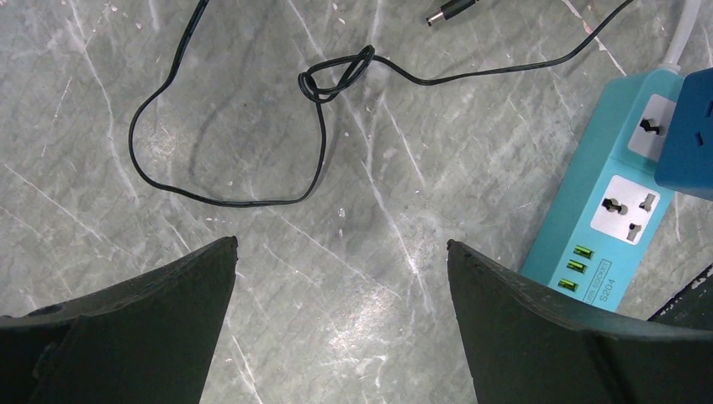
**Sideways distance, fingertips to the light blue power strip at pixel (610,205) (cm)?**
15.6 cm right

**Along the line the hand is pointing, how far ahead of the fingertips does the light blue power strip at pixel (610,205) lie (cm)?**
about 5.5 cm

